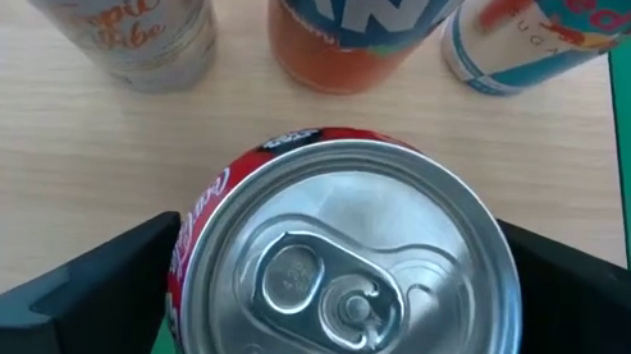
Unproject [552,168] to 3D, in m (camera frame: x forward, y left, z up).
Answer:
(0.211, -0.116, 0.005)

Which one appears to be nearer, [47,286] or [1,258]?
[47,286]

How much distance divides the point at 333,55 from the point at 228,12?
7.8 cm

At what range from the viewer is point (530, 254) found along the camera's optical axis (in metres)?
0.09

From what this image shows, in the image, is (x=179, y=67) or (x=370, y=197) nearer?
(x=370, y=197)

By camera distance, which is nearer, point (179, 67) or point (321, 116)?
point (179, 67)

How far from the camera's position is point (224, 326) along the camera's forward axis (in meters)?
0.08

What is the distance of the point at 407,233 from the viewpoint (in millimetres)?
82

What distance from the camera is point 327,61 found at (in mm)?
152

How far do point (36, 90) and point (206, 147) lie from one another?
81 millimetres

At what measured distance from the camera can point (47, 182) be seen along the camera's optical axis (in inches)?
6.92

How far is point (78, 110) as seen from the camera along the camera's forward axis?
0.18m

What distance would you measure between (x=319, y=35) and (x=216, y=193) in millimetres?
75

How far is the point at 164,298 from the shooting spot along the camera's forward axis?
0.300ft

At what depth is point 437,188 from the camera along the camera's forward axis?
0.273 ft

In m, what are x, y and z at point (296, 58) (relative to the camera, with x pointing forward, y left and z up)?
(0.164, 0.008, 0.047)

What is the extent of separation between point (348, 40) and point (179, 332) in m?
0.10
